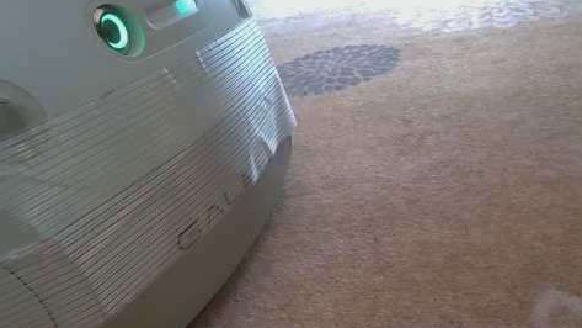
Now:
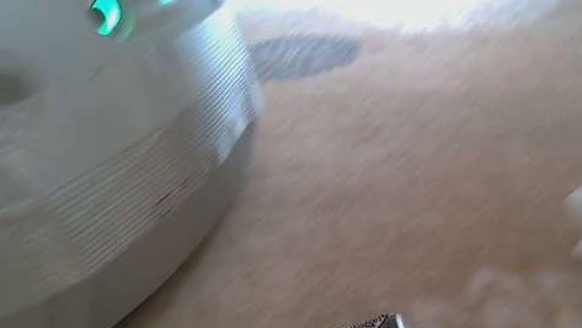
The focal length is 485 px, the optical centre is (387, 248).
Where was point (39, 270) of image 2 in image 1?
[50, 318]
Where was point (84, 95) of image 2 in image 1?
[92, 121]
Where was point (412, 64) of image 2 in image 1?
[456, 66]
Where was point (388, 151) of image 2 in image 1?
[433, 160]
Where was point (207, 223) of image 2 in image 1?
[239, 251]
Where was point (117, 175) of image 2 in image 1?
[133, 207]
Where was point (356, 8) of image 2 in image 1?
[394, 14]
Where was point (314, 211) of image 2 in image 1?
[355, 231]
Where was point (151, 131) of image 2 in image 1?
[171, 156]
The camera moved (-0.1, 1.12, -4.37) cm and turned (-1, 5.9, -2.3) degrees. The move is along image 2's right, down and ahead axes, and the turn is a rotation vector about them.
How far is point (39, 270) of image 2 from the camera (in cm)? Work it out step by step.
In image 1: (50, 318)
Lens distortion: small
With the camera's turn undone = (50, 318) rotated by (1, -5.9, 2.3) degrees = (-32, 299)
Disparity in x = -32 - 39 = -71 px
Pixels from centre = -32 - 387 = -419 px
Depth = (focal length × move right - pixels from centre × move ahead) / disparity = (485 × (-0.1) - (-419) × (-4.37)) / (-71) = (-48.5 - 1831.03) / (-71) = -1879.53 / (-71) = 26.5 cm
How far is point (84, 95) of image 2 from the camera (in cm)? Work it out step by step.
In image 1: (92, 121)
Lens distortion: small
With the camera's turn undone = (92, 121) rotated by (1, -5.9, 2.3) degrees = (23, 89)
Disparity in x = 23 - 84 = -61 px
Pixels from centre = 23 - 387 = -364 px
Depth = (focal length × move right - pixels from centre × move ahead) / disparity = (485 × (-0.1) - (-364) × (-4.37)) / (-61) = (-48.5 - 1590.68) / (-61) = -1639.18 / (-61) = 26.9 cm
